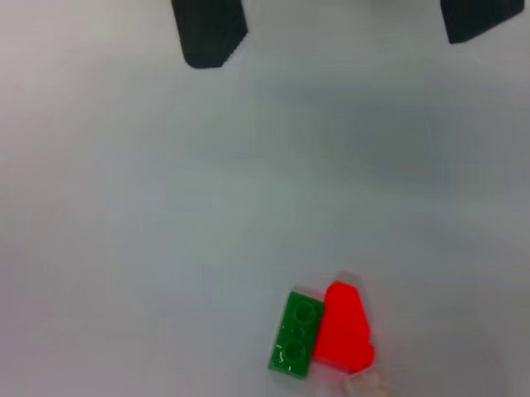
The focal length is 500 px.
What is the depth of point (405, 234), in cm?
23.6
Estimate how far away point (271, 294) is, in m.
0.217
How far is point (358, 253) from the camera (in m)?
0.229
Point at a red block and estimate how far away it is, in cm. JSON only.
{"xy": [343, 346], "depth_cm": 19.9}
